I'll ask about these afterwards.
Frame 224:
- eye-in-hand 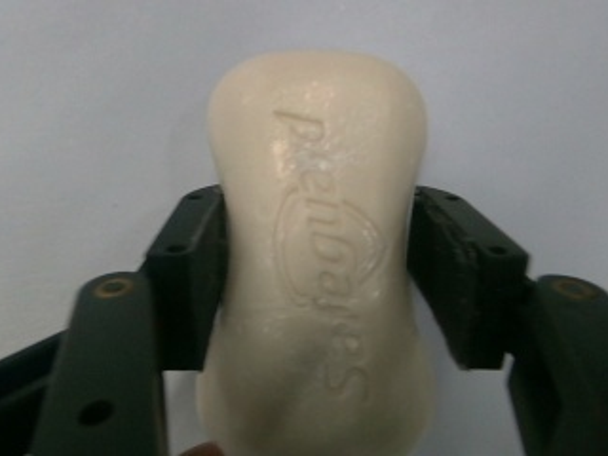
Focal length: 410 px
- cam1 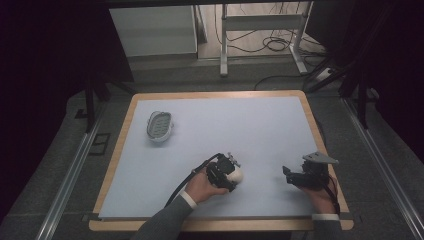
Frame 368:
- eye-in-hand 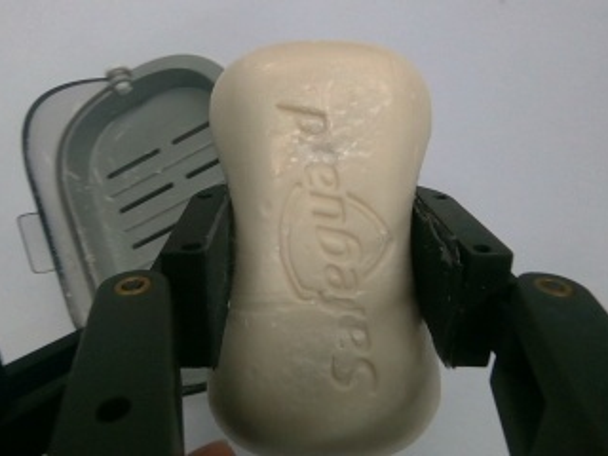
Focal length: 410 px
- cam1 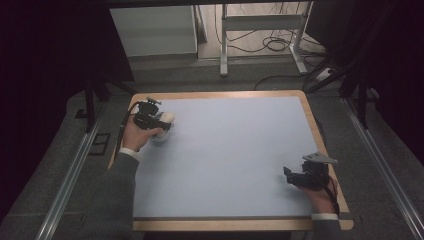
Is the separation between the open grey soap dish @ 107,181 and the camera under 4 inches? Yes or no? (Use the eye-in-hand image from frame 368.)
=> No
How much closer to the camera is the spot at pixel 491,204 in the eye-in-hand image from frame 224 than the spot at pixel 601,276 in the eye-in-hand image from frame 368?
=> 3.5 inches
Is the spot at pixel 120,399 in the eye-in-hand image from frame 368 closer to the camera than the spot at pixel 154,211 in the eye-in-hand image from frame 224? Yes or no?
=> Yes
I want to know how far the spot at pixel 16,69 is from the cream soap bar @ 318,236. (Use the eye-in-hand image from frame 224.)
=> About 4.1 inches
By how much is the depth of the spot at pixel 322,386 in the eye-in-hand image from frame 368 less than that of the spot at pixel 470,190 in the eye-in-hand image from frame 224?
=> 1.1 inches
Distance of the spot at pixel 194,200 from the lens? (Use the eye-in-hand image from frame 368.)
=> About 4.0 inches
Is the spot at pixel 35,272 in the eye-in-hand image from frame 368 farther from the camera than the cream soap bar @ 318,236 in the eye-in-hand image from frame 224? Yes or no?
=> Yes
